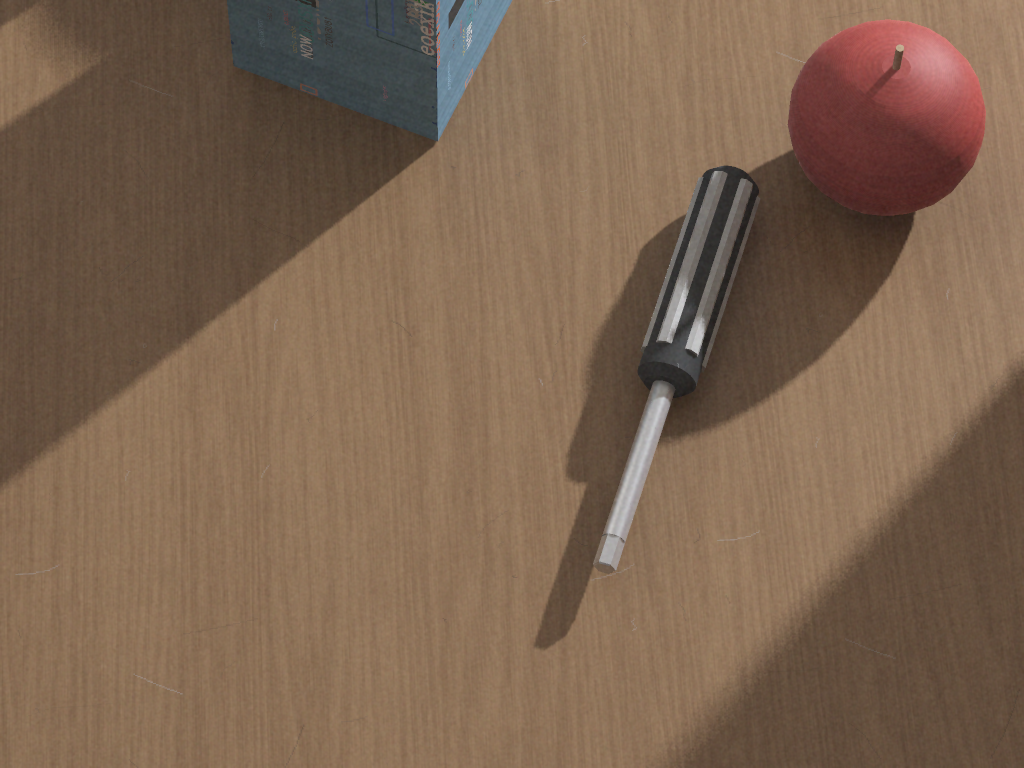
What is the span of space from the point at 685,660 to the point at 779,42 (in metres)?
0.224

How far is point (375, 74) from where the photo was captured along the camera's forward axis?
1091 millimetres

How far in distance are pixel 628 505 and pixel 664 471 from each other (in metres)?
0.026

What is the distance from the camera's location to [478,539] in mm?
1042

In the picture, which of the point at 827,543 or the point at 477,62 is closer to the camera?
the point at 827,543

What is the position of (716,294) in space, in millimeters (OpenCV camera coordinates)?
(63, -27, 1064)

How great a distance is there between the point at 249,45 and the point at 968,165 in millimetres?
231

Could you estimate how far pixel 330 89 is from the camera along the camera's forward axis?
1110 millimetres

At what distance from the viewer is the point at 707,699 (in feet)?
3.338

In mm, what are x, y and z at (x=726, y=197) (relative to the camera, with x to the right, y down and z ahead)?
(67, -58, 1079)

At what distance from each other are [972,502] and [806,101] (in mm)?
133

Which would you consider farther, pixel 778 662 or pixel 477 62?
pixel 477 62

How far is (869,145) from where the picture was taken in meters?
1.056

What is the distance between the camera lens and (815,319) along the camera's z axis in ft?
3.545

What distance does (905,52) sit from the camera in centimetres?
106.2

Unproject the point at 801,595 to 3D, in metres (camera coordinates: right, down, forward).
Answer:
(0.086, 0.063, 1.034)

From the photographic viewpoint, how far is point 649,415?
1.048m

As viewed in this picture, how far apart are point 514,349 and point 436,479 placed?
0.051m

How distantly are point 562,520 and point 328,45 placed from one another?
0.170 meters

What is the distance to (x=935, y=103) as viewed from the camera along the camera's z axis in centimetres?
105.6
